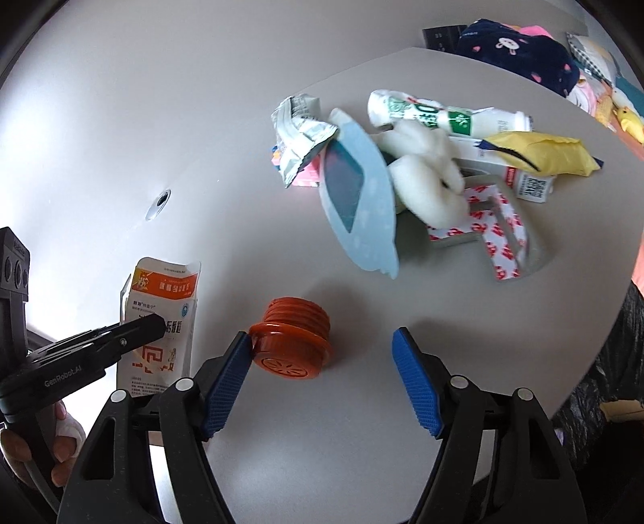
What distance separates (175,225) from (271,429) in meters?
0.264

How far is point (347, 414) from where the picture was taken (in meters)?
0.113

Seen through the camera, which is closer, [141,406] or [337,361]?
[141,406]

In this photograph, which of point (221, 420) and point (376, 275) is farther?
point (376, 275)

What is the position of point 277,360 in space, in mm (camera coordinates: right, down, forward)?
(-21, 42, 110)

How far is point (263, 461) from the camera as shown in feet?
0.369

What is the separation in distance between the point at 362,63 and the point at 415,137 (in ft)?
1.284

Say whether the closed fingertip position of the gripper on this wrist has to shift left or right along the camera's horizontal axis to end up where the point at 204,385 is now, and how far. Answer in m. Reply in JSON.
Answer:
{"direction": "left", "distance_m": 0.043}

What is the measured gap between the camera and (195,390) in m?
0.069

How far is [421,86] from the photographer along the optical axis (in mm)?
232

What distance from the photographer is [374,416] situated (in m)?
0.108

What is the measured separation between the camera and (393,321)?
128 millimetres

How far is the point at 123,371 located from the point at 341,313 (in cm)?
15.6

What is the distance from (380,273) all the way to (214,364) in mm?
102

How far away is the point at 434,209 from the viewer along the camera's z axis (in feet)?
0.288

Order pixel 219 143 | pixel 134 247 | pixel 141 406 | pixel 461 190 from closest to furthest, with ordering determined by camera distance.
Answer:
1. pixel 141 406
2. pixel 461 190
3. pixel 134 247
4. pixel 219 143

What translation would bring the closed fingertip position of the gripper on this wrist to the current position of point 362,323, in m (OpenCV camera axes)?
(0.021, -0.007, 0.004)

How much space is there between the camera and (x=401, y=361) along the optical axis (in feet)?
0.336

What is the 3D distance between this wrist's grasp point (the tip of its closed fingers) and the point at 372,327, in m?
0.026

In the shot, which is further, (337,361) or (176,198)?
(176,198)

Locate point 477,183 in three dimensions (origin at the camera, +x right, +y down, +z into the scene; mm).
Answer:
(87, -49, 112)

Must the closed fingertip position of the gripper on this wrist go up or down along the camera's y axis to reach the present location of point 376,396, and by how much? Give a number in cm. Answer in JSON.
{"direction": "down", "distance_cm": 2.8}

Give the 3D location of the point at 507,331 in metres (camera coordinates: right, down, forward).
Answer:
(0.097, 0.032, 0.100)

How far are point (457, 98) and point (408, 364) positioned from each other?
0.924 ft

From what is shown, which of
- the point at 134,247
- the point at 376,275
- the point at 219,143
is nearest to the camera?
the point at 376,275

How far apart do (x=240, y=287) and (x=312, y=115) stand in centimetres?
13.3

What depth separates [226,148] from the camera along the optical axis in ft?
1.055
